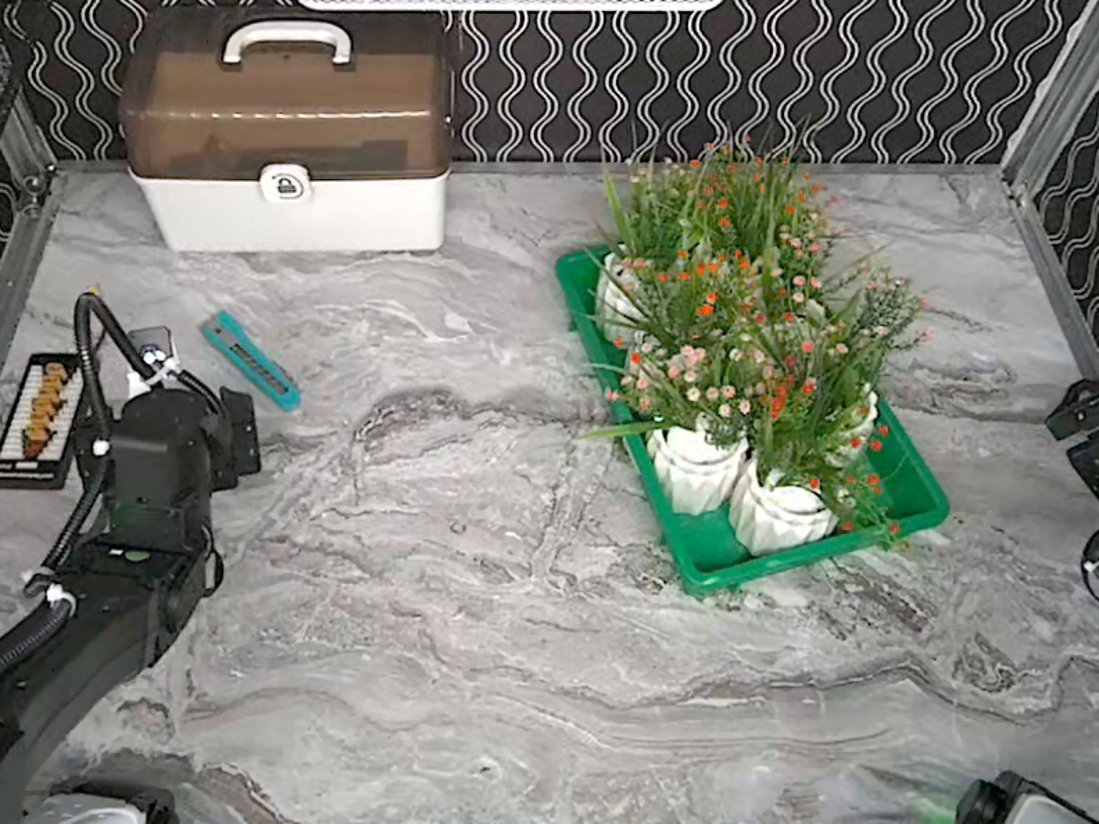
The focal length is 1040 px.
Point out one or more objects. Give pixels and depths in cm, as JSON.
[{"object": "grass plant far right pot", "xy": [805, 469], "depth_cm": 88.5}, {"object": "green grass plant white pot", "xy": [659, 226], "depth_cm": 100.5}, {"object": "green plastic tray", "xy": [898, 490], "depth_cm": 95.0}]
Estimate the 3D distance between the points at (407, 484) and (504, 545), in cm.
11.0
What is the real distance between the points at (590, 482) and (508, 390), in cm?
12.7
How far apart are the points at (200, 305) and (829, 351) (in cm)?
63.5
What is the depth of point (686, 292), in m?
0.926
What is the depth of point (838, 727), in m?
0.837
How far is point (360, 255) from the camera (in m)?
1.139
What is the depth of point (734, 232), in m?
1.007
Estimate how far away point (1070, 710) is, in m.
0.841
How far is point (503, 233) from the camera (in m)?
1.164
